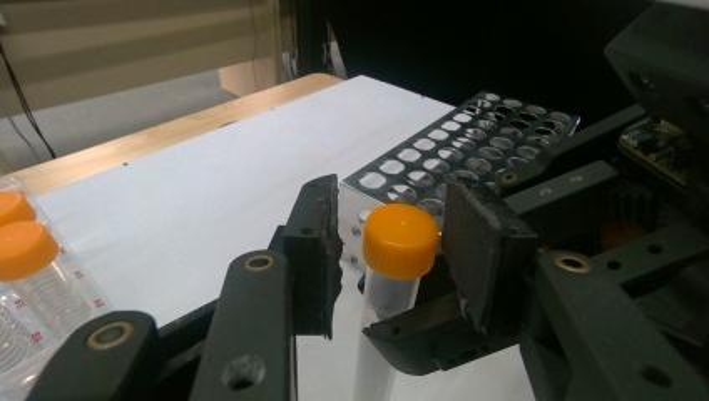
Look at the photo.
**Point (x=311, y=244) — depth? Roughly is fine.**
The camera is 8cm from point (x=311, y=244).

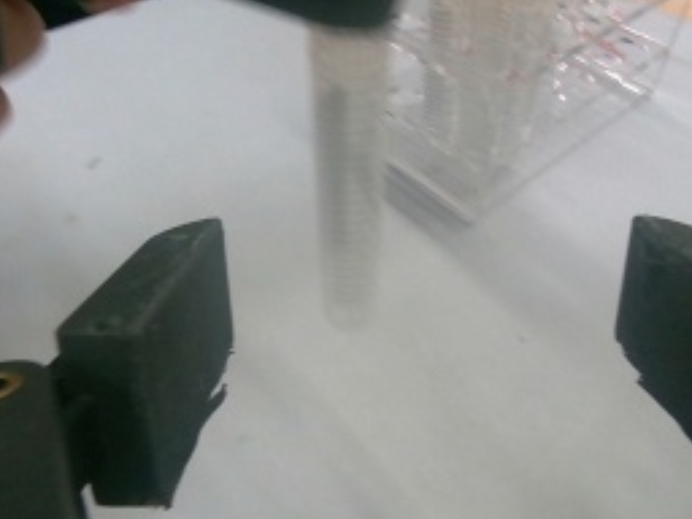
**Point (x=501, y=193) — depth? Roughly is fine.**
The camera is 28cm from point (x=501, y=193).

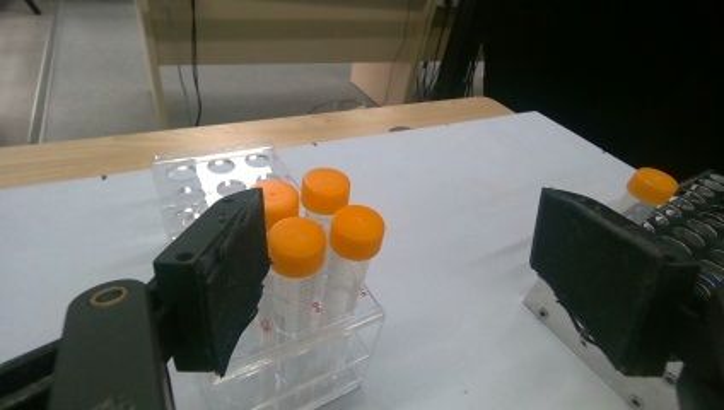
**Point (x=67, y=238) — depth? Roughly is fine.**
The camera is 26cm from point (x=67, y=238).

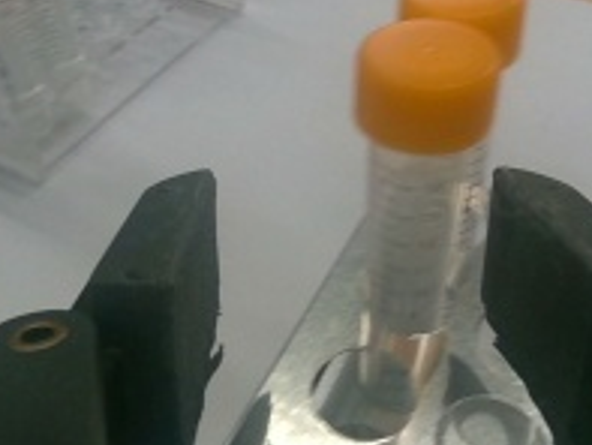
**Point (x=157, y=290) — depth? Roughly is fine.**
The camera is 7cm from point (x=157, y=290).

